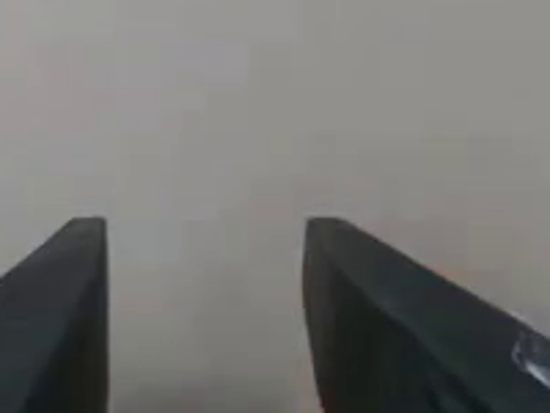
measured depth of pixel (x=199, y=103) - 203 millimeters
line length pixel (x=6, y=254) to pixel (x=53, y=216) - 13 millimeters
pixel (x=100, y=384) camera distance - 94 millimeters
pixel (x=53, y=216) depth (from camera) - 195 millimeters
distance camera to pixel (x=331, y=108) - 209 millimeters
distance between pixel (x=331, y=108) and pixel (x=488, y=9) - 45 millimeters
